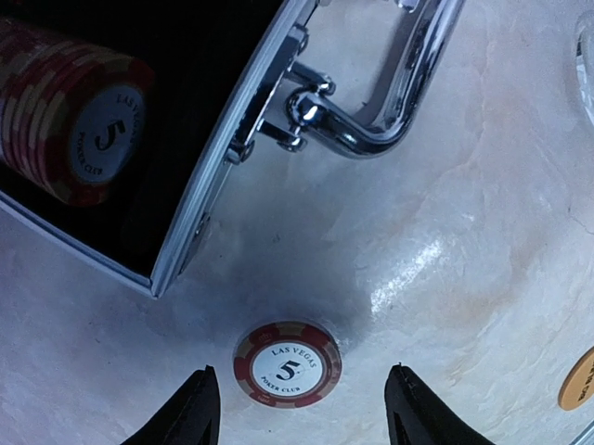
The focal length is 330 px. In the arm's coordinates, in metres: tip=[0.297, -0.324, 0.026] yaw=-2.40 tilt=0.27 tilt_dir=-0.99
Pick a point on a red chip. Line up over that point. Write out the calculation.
Red chip: at (288, 363)
Going straight down, the gripper lands at: (299, 356)
Gap right in the image ≈ -0.005 m
Gap up in the image ≈ -0.004 m
Image right, in the arm's axes = (cos(yaw), sin(yaw)) = (cos(-2.40), sin(-2.40)) = (-0.737, -0.675)
Image up, in the arm's axes = (-sin(yaw), cos(yaw)) = (0.675, -0.737)
Move = gap right · image right + gap up · image up = -0.005 · (-0.737, -0.675) + (-0.004) · (0.675, -0.737) = (0.001, 0.006) m
Target = tip + move = (0.297, -0.324) + (0.001, 0.006) = (0.298, -0.318) m
Length of the move = √(0.001² + 0.006²) = 0.006 m
Lined up to begin with (within 0.02 m)? 0.006 < 0.02, so yes
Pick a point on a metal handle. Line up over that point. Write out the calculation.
Metal handle: at (389, 102)
Going straight down, the gripper lands at: (299, 356)
Gap right in the image ≈ 0.027 m
Gap up in the image ≈ 0.085 m
Image right, in the arm's axes = (cos(yaw), sin(yaw)) = (cos(-2.40), sin(-2.40)) = (-0.737, -0.675)
Image up, in the arm's axes = (-sin(yaw), cos(yaw)) = (0.675, -0.737)
Move = gap right · image right + gap up · image up = 0.027 · (-0.737, -0.675) + 0.085 · (0.675, -0.737) = (0.037, -0.081) m
Target = tip + move = (0.297, -0.324) + (0.037, -0.081) = (0.334, -0.405) m
Length of the move = √(0.037² + (-0.081)²) = 0.089 m
Lined up to begin with (within 0.02 m)? 0.089 ≥ 0.02, so no
